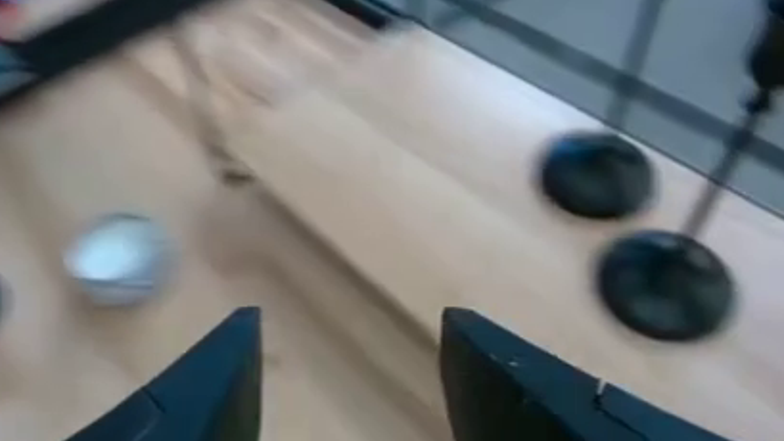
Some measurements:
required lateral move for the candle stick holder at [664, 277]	right
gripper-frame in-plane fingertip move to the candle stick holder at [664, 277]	17.5 centimeters right, 7.7 centimeters down
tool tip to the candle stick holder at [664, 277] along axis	19.9 centimeters
